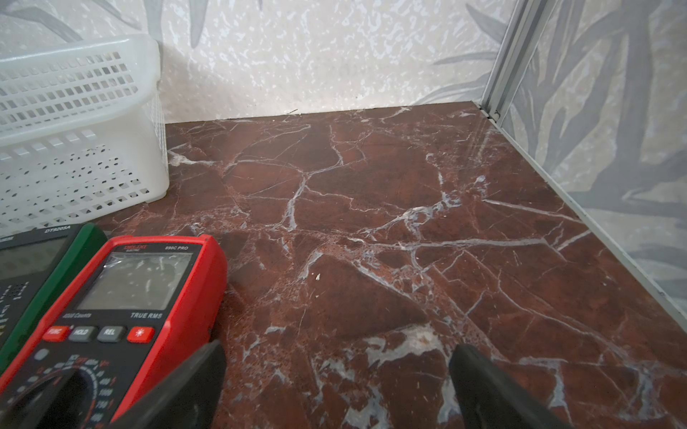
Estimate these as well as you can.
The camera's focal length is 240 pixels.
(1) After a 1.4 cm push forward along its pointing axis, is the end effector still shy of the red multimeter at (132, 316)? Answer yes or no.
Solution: Yes.
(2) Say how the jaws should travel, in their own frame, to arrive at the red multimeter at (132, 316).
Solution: Left by 11.6 cm; down by 2.1 cm; forward by 3.4 cm.
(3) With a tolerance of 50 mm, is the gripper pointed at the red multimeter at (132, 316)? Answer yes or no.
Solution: No.
